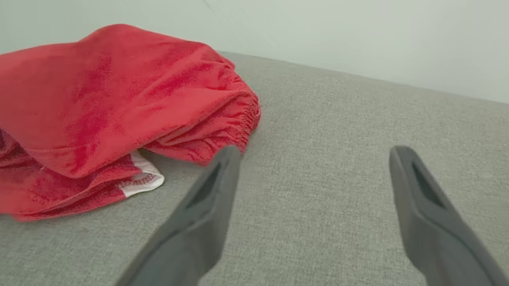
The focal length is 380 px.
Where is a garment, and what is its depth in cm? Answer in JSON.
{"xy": [12, 130], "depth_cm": 20.7}
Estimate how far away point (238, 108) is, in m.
0.263
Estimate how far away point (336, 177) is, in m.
0.279
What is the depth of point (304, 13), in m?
0.574
